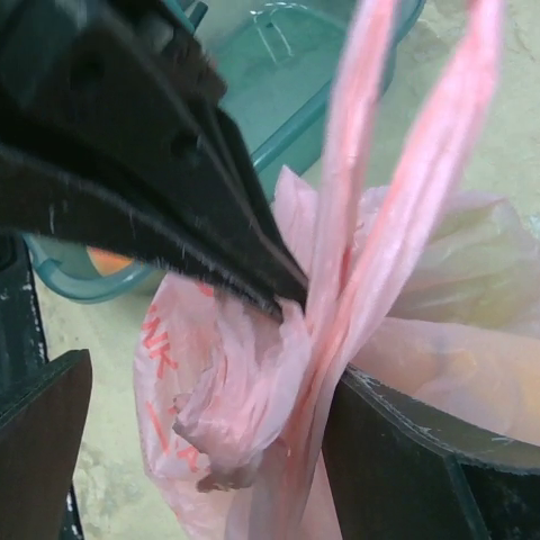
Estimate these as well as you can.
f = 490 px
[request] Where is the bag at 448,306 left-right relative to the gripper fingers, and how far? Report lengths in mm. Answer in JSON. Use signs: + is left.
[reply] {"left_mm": -133}
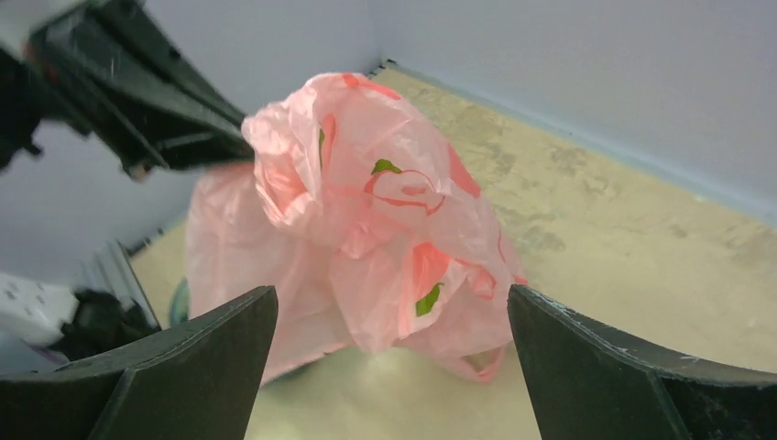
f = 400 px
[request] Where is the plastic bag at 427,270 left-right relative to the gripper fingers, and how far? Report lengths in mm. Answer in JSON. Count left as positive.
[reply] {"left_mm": -25}
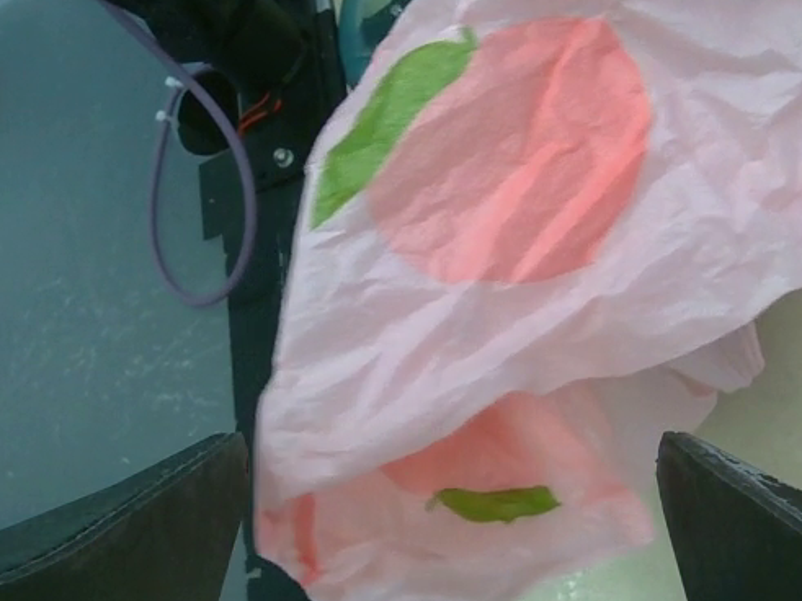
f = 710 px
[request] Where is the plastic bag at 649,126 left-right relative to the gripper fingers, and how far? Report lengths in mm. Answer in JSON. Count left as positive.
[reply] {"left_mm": -44}
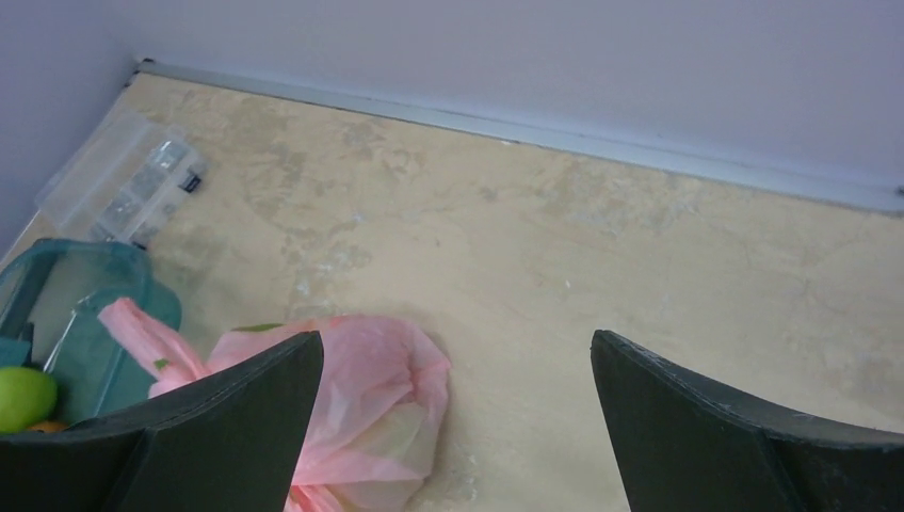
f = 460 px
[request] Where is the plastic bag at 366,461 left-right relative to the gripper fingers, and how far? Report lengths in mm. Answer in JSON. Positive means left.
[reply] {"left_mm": 71}
